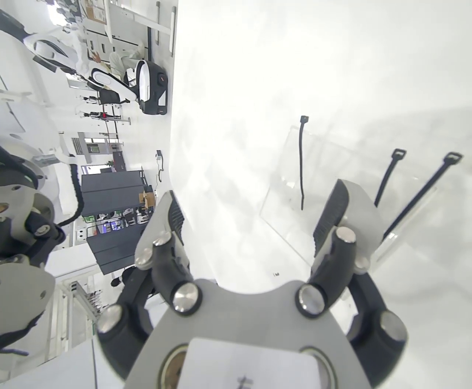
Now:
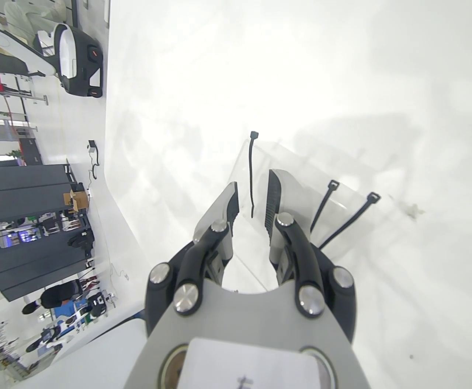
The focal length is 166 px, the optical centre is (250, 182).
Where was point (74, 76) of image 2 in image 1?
[148, 99]
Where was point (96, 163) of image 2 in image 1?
[161, 169]
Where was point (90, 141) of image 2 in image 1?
[157, 151]
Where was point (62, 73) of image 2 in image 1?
[140, 98]
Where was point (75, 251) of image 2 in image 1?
hidden
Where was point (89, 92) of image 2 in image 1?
[158, 111]
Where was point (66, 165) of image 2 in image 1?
[141, 171]
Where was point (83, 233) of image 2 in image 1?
hidden
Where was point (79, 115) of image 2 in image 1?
[151, 130]
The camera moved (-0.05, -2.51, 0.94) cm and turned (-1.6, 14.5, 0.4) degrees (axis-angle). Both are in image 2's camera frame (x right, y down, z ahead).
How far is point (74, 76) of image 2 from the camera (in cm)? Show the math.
Match in image 1: (148, 99)
Lens distortion: small
Without the rotation = (148, 99) rotated by (1.6, -14.5, -0.4) degrees = (74, 74)
Parallax in y = 74 - 76 = -2 px, too small to triangulate
Depth ~ 194.9 cm
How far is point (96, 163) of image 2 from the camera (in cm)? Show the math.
Match in image 1: (161, 169)
Lens distortion: small
Without the rotation = (161, 169) rotated by (1.6, -14.5, -0.4) degrees = (96, 162)
Parallax in y = 162 - 163 = -1 px, too small to triangulate
Depth ~ 298.0 cm
